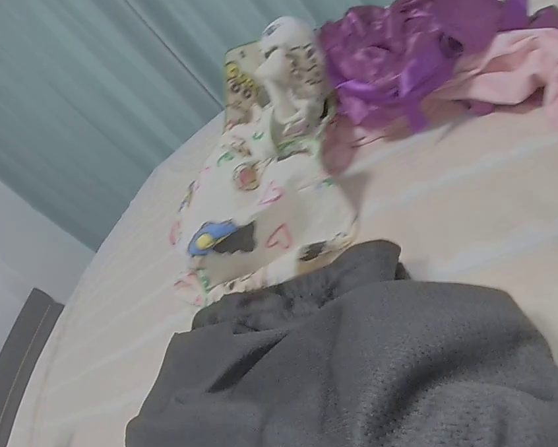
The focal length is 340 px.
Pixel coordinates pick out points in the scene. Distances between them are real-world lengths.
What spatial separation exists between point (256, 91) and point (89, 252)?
2.742 meters

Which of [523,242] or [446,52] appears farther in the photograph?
[446,52]

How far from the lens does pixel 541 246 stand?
131 mm

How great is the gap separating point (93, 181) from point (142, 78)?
81.3 cm

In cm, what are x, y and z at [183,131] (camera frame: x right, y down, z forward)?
(-51.1, -48.4, 189.5)

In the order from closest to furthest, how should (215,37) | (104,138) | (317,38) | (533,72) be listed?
(533,72)
(317,38)
(215,37)
(104,138)

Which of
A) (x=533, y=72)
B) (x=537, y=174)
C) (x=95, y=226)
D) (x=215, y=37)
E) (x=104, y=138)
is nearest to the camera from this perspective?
(x=537, y=174)

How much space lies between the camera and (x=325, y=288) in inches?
7.39

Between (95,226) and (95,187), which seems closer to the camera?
(95,187)

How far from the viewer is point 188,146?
4.343ft

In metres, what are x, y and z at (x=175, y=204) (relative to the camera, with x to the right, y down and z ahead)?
(-0.214, -0.043, 0.741)

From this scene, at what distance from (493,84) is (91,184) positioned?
245.5cm

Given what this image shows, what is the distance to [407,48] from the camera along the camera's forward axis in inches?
9.72

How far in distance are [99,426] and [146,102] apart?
69.02 inches

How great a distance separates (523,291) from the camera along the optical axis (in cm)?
12.2

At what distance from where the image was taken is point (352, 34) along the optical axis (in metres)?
0.308

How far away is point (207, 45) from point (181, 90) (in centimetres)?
26.1

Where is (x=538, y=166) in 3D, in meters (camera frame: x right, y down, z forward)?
(0.146, -0.042, 0.166)

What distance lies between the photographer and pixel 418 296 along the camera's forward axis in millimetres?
113

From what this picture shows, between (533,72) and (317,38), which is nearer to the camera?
(533,72)

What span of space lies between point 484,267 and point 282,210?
14.1cm

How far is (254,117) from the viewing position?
34.7 cm

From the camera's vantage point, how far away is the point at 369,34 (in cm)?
30.0
